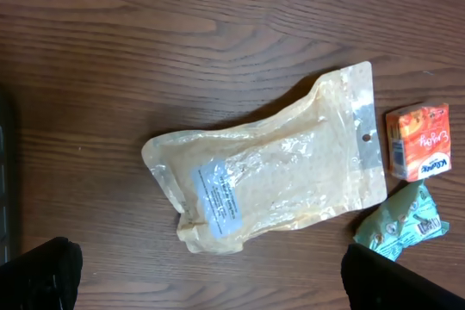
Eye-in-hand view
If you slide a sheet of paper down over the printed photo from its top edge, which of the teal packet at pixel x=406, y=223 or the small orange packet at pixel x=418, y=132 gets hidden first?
the small orange packet
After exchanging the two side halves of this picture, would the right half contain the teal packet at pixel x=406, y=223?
no
